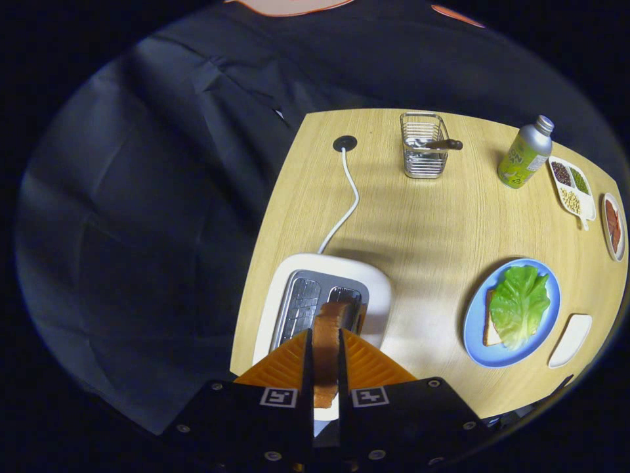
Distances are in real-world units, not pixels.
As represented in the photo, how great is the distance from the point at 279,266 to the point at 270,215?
0.263 m

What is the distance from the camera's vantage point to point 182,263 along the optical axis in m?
0.564

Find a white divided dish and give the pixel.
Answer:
(572,184)

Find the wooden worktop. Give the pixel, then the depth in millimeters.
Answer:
(425, 217), 337 millimeters

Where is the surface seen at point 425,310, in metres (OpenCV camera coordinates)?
(0.177, 0.135, 0.294)

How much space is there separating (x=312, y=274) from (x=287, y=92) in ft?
2.488

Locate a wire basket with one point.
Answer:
(424,146)

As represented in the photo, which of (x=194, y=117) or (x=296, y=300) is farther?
(x=194, y=117)

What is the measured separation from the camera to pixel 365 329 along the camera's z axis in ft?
0.573

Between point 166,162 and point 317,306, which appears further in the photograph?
point 166,162

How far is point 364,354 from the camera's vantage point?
0.101m

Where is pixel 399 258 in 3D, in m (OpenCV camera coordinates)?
(0.140, 0.041, 0.338)

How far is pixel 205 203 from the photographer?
0.648 meters

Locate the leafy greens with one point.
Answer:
[519,304]

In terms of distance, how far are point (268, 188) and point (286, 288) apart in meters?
0.717

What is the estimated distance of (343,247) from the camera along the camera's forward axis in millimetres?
385

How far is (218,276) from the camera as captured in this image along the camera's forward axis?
692 mm

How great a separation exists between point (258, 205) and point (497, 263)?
823 mm

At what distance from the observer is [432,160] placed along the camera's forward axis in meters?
0.297

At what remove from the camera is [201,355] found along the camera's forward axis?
0.554 meters

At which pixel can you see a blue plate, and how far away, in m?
(478,322), 0.237 m

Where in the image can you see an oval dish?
(613,226)

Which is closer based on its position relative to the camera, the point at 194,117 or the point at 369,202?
the point at 369,202
